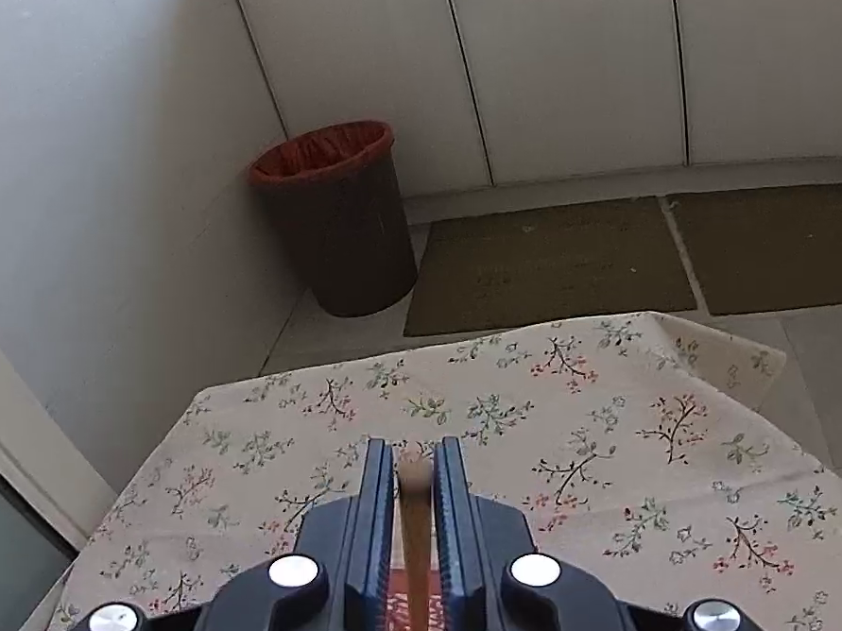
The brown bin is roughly 224 mm across.
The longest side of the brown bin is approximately 366 mm.
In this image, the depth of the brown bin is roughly 912 mm.
